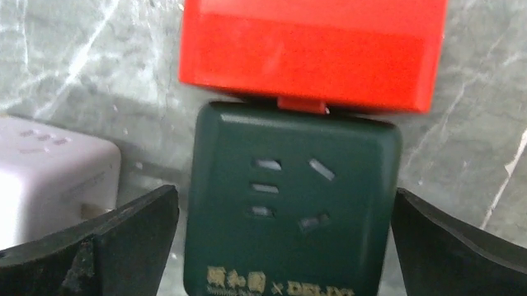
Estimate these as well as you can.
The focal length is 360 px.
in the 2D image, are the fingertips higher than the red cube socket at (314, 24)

No.

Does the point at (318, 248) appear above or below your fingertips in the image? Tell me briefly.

The point at (318, 248) appears below the fingertips in the image.

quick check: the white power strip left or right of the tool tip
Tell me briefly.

It's left for the white power strip.

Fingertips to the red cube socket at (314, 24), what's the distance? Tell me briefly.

Approximately 8.4 centimetres.

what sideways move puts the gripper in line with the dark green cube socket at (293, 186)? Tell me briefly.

0.5 centimetres to the right to line up with the dark green cube socket at (293, 186).

